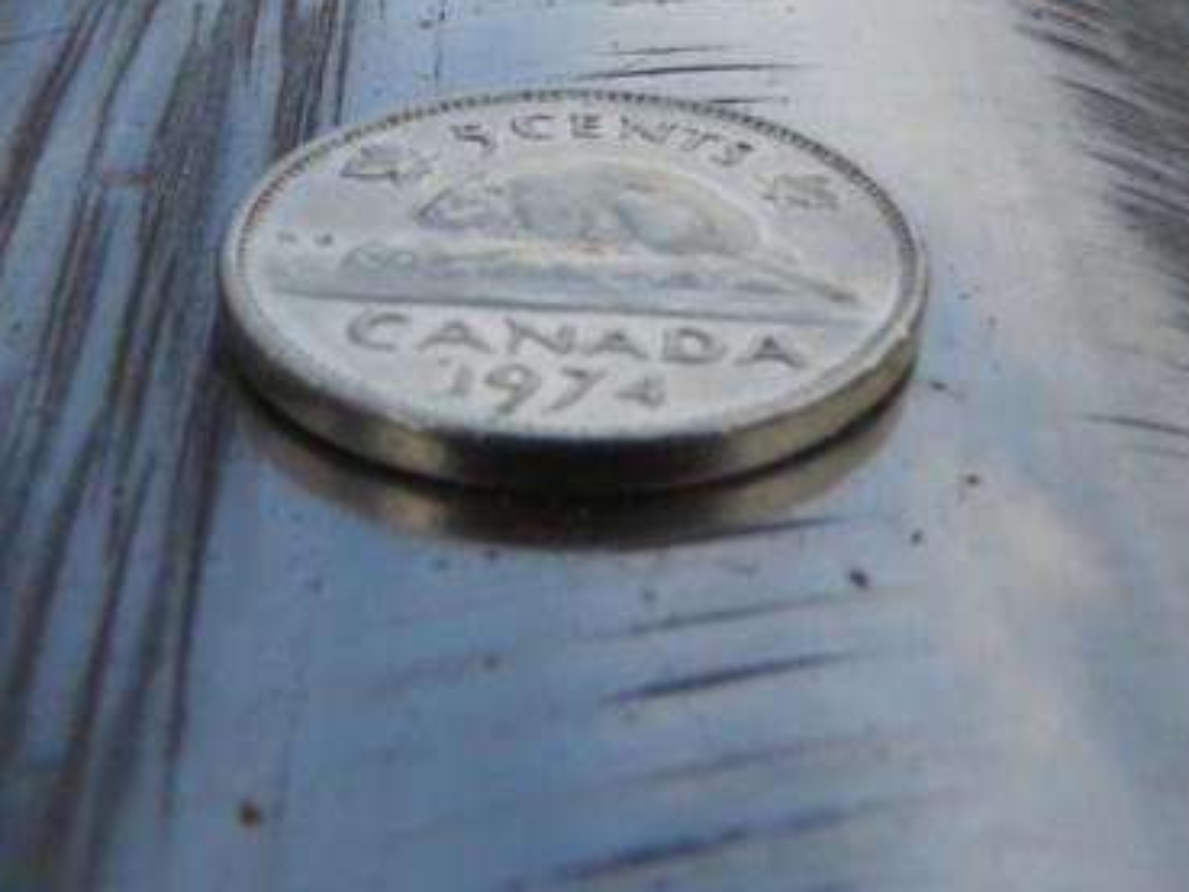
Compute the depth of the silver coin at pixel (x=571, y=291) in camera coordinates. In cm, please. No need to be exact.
It's 11 cm away.
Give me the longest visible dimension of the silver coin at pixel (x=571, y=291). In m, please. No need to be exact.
Approximately 0.02 m.
